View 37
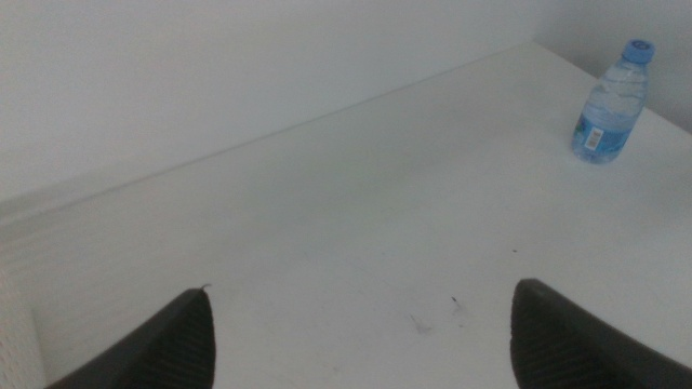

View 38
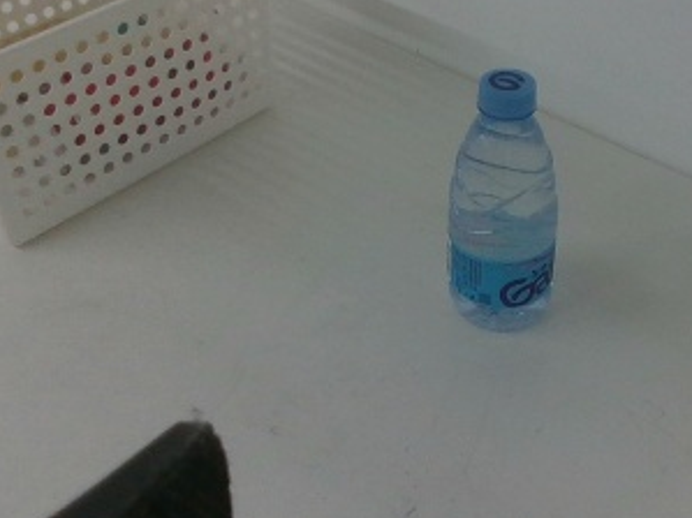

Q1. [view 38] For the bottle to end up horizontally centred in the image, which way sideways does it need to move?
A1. left

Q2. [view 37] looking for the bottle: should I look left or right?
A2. right

